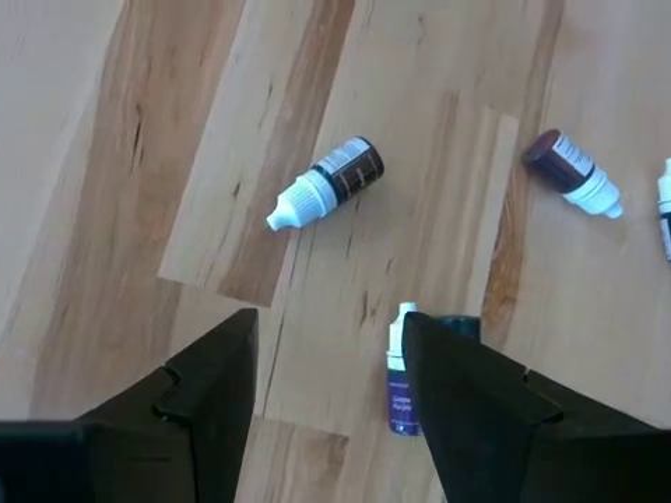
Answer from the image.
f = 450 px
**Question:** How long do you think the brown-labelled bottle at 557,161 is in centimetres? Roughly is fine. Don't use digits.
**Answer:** Five centimetres

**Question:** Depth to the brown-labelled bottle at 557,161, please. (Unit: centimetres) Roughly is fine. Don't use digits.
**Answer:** Nineteen centimetres

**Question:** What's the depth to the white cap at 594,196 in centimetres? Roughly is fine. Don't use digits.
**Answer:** Nineteen centimetres

